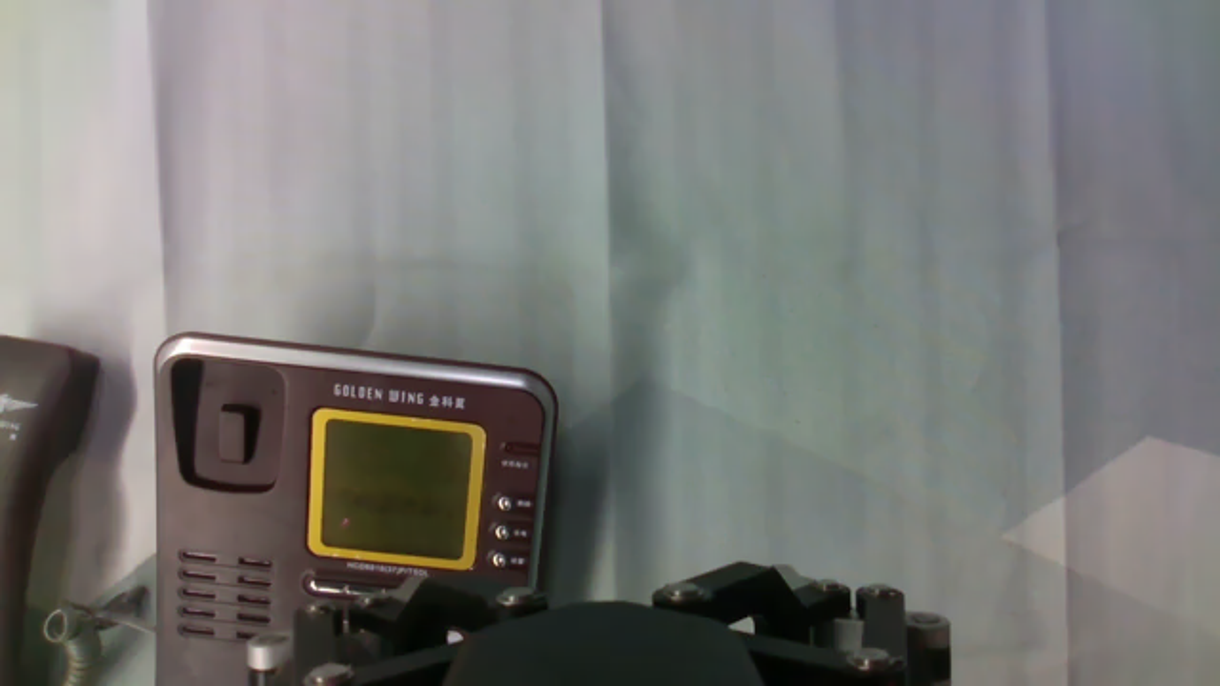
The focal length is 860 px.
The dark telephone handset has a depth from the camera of 39 cm.
